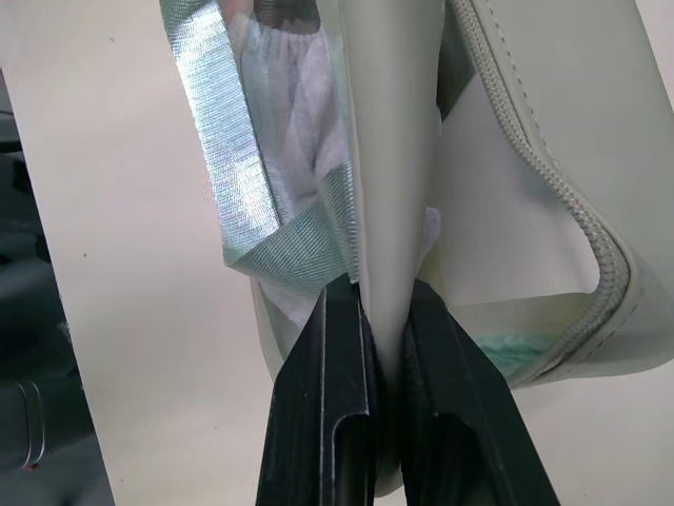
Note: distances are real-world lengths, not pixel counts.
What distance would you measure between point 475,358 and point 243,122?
0.097 metres

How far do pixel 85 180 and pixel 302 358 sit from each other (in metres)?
0.195

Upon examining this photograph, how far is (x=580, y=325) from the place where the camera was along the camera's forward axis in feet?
0.276

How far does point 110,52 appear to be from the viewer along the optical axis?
220 mm

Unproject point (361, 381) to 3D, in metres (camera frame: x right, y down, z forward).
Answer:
(0.004, 0.019, 0.060)

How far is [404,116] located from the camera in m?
0.068

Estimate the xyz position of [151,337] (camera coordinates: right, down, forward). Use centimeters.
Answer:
(-8.9, 4.2, 20.4)

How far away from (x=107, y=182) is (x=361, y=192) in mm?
186

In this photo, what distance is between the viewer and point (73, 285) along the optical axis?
0.654 feet

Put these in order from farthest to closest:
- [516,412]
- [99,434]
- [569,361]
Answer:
[99,434]
[569,361]
[516,412]

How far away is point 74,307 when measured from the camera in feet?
0.648

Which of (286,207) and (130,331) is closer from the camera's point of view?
(286,207)

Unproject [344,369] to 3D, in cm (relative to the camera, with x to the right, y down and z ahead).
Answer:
(0.2, 1.7, 6.1)

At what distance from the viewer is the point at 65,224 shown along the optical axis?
20.3cm

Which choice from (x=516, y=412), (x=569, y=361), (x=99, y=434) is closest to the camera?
(x=516, y=412)

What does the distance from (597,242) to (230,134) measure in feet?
0.330

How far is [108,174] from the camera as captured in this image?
211 millimetres

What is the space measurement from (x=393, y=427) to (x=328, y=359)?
0.71 inches

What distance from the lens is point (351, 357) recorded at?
0.062m

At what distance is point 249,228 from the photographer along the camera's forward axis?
4.63 inches

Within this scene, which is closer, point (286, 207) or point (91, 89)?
point (286, 207)

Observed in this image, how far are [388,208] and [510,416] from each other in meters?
0.036

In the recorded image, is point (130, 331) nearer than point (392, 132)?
No
